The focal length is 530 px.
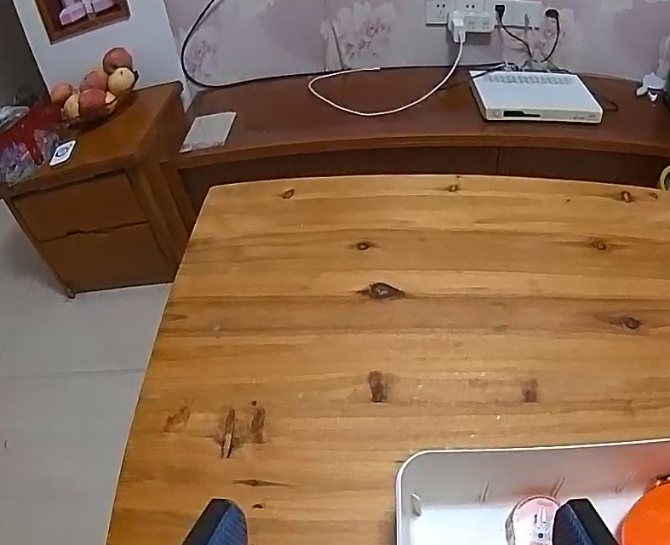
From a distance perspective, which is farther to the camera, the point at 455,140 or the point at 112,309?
the point at 112,309

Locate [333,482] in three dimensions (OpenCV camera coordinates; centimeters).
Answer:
(-0.3, 16.7, 39.4)

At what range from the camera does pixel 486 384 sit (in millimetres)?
439

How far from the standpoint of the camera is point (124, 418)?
119.6cm

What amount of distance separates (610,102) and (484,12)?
0.442 m

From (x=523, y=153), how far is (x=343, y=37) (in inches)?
24.81

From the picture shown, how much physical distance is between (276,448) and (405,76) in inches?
51.23

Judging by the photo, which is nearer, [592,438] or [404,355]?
[592,438]

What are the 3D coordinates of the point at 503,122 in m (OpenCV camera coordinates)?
(0.412, -0.395, 1.246)

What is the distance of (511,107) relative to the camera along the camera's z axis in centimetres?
122.4

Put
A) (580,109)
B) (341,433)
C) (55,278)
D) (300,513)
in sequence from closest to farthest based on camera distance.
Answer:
(300,513) < (341,433) < (580,109) < (55,278)

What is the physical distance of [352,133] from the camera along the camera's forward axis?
1.272 meters

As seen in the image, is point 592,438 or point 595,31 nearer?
point 592,438

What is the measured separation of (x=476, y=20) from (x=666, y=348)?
121.6cm

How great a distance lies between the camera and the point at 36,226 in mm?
1314

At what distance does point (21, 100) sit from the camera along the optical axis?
117.8 centimetres

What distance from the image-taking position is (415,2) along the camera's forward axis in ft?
4.426

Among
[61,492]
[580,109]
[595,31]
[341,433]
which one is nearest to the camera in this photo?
[341,433]

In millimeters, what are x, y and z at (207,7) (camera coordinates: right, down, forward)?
(-387, -792, 1374)

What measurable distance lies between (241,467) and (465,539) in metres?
0.194

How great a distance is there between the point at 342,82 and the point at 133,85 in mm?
595

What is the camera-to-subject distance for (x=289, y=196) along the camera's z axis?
0.650 m

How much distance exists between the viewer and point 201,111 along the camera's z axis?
58.53 inches
